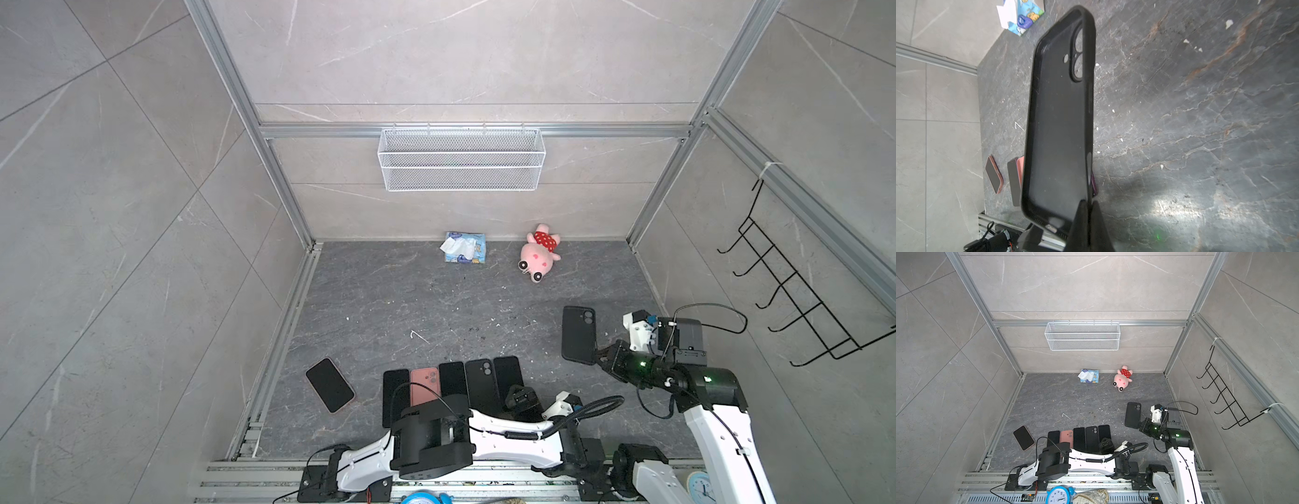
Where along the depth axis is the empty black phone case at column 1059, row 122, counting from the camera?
Around 120mm

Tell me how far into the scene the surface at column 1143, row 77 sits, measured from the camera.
Around 252mm

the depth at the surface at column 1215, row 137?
Around 194mm

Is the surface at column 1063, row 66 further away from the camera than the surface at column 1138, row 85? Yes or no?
No

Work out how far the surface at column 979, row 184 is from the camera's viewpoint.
Around 734mm

